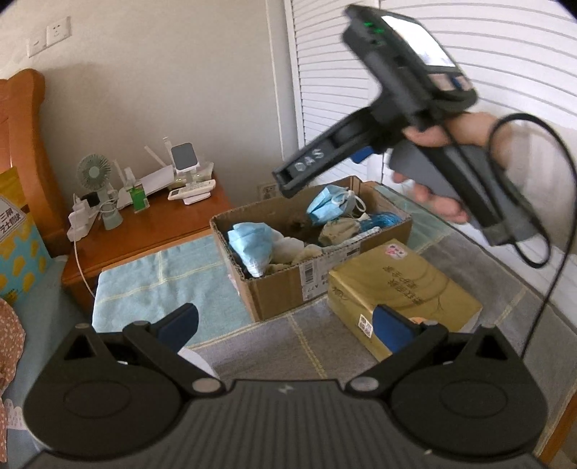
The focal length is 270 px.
pixel (286, 184) z distance from camera (m): 0.19
nearest pick (the checked cloth @ (313, 346), pixel (145, 58)): checked cloth @ (313, 346)
pixel (339, 369) depth (from camera) (m): 0.23
pixel (276, 146) z distance from camera (m): 0.97
farthest of pixel (345, 328) and pixel (107, 113): pixel (107, 113)
